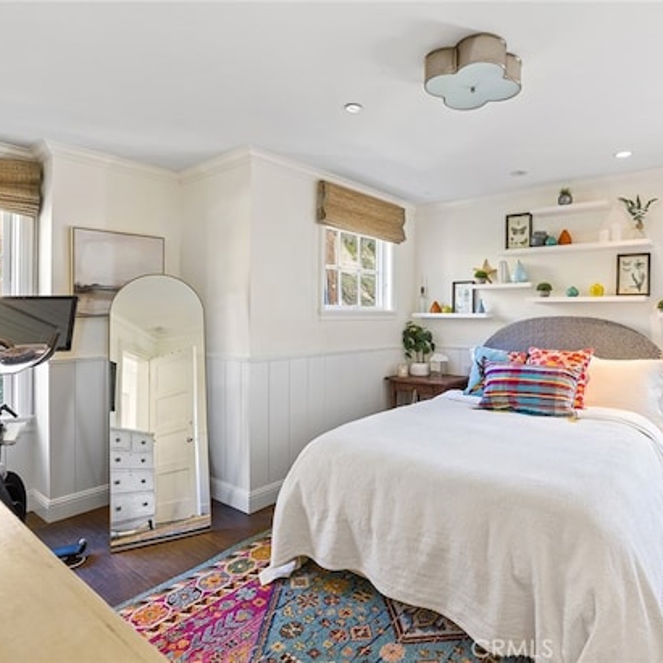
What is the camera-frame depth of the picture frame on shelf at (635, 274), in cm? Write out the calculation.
Edge pixels: (633, 252), (633, 296)
True span across the view ≈ 32.2 cm
Span in pixels = 296 - 252 = 44 px
Focal length ≈ 470 px
Depth = focal length * true span / span in pixels = 470 * 32.2 / 44 = 344.0 cm
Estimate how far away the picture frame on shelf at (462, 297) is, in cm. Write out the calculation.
Edge pixels: (464, 280), (464, 314)
True span across the view ≈ 31.2 cm
Span in pixels = 314 - 280 = 34 px
Depth = focal length * true span / span in pixels = 470 * 31.2 / 34 = 431.3 cm
